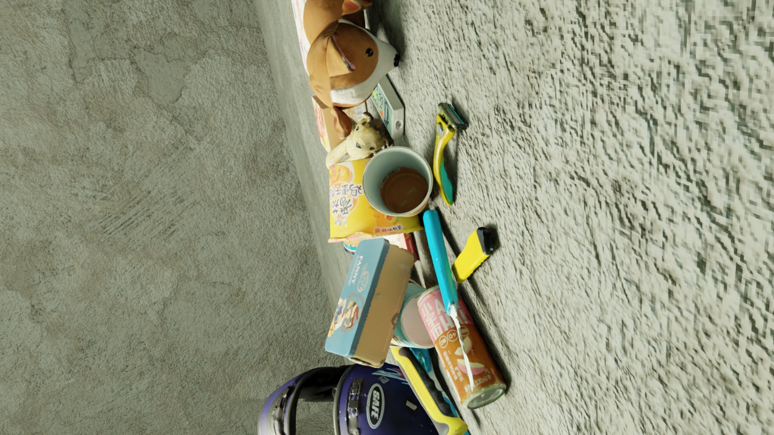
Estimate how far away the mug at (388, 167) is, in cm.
67.0
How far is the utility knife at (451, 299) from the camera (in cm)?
66.0
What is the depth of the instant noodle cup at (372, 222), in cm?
79.3
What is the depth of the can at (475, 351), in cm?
67.9
